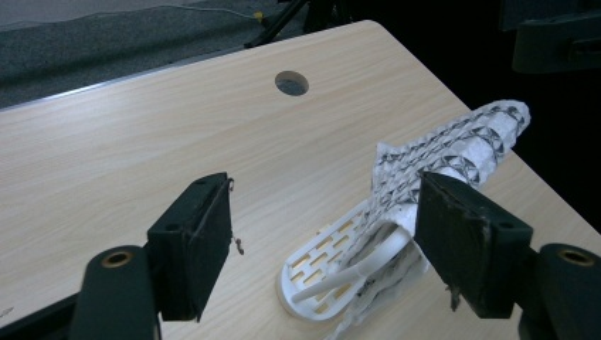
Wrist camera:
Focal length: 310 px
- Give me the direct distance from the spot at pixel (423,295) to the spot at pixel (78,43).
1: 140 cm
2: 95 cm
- 1
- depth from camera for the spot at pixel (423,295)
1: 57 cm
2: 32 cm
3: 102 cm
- 2
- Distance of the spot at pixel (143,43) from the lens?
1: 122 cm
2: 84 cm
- 1
